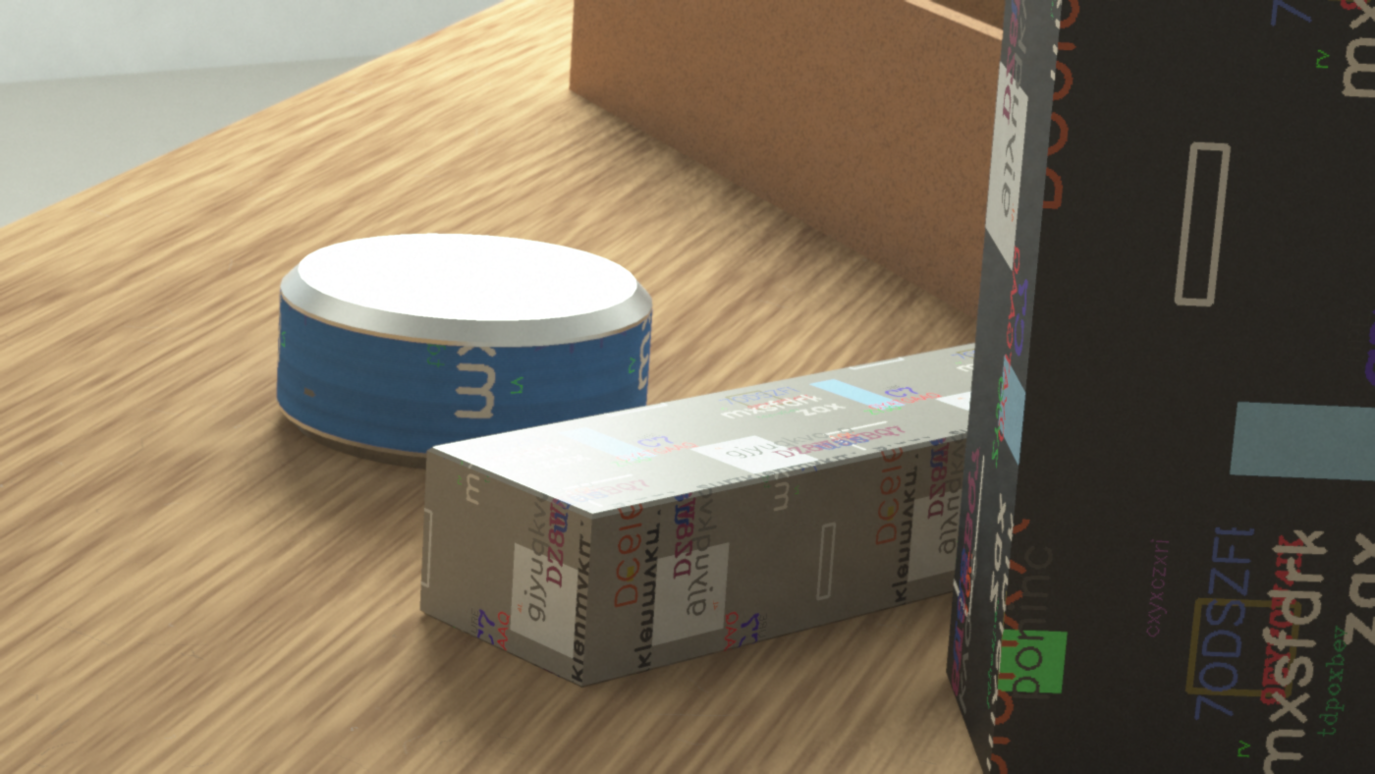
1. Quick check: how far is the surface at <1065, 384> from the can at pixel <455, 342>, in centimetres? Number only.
20.3
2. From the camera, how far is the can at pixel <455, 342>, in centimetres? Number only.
77.6
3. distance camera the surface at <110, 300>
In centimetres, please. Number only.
90.9
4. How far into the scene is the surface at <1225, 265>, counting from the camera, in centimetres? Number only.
60.5
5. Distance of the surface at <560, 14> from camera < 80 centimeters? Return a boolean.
false
